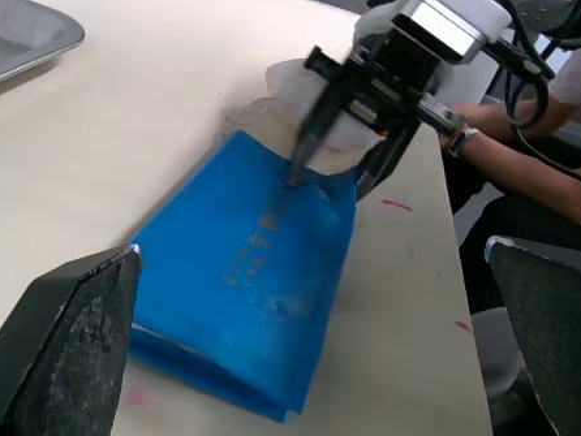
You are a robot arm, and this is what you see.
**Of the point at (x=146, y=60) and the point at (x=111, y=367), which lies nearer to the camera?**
The point at (x=111, y=367).

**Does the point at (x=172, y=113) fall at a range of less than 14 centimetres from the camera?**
No.

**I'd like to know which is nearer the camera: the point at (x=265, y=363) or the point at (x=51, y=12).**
The point at (x=265, y=363).

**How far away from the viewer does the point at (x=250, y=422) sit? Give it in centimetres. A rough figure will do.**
About 18 centimetres.

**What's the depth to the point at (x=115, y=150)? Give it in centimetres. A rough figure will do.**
About 28 centimetres.

